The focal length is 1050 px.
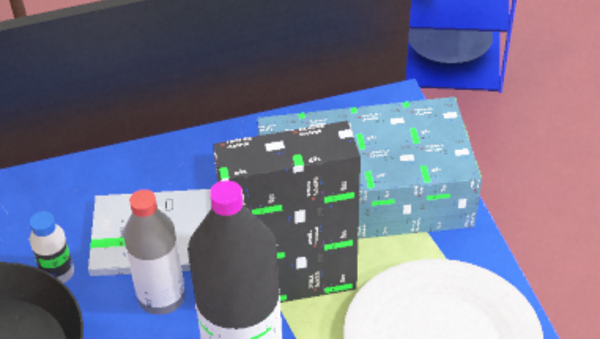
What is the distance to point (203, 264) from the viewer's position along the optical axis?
3.313 ft

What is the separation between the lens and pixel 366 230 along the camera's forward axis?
1336mm

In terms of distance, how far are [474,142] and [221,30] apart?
102.5 cm

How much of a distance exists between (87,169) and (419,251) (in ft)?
1.546

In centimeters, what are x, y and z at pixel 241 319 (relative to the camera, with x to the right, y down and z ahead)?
(-5.8, 15.0, 105.0)

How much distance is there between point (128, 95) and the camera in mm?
1507

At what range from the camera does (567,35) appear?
2.614 m

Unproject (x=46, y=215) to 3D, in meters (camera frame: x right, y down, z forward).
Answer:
(-0.308, 0.055, 1.255)

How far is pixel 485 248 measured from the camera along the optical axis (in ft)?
4.371

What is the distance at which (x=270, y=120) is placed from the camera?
4.518ft

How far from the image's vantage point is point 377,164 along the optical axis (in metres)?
1.315

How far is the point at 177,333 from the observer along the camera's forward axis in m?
1.248

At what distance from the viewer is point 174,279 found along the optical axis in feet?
4.059

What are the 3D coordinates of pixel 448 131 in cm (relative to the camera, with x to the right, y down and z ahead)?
(18.5, -4.7, 135.3)
